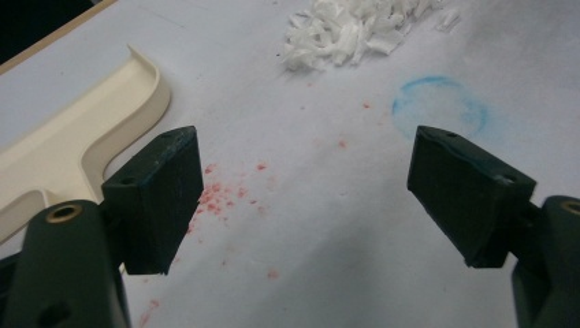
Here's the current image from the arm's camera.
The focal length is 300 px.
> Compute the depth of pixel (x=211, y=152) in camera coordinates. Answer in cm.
roughly 18.0 cm
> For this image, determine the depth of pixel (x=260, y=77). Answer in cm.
roughly 20.8 cm
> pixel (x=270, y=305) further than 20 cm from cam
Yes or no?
no
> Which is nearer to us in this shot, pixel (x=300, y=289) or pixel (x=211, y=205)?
pixel (x=300, y=289)
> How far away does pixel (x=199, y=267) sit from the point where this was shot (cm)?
roughly 14.1 cm
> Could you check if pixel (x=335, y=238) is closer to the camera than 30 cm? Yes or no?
yes
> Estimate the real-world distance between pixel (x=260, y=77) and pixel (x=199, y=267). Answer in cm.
roughly 13.1 cm
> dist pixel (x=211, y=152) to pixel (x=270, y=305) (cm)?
roughly 9.5 cm
